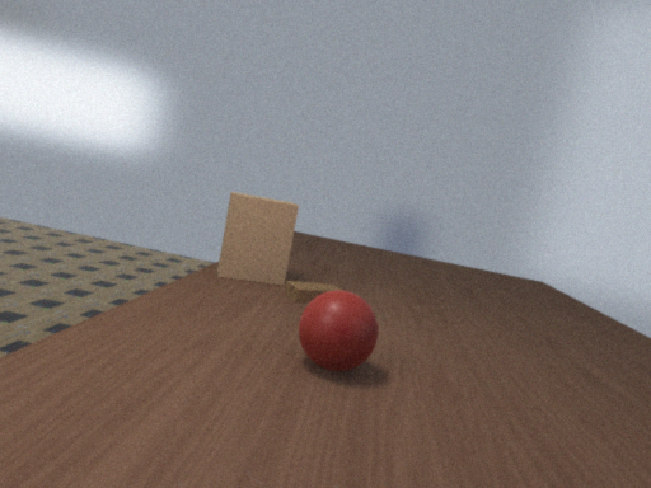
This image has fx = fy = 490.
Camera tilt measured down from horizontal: 7 deg
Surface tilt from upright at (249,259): 0 deg
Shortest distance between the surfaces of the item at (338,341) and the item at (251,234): 27 cm
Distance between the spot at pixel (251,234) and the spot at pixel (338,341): 34 cm
